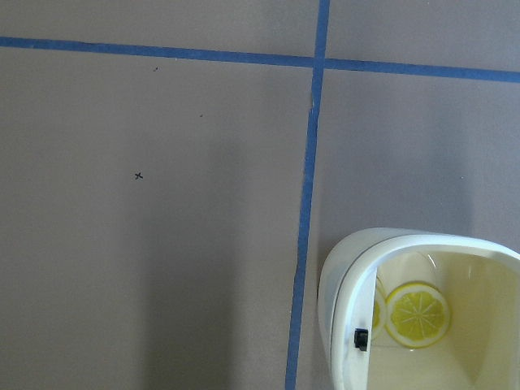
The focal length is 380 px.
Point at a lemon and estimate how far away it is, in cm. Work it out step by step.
Location: (418, 321)
Opposite edges: (418, 282), (418, 347)
Span in the image = 347 - 282 = 65 px
True span ~ 6.1 cm
Distance from the camera = focal length * true span / span in the image = 380 * 6.1 / 65 = 35.7 cm
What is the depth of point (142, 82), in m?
0.375
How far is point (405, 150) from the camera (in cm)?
36.4
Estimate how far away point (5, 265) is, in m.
0.377
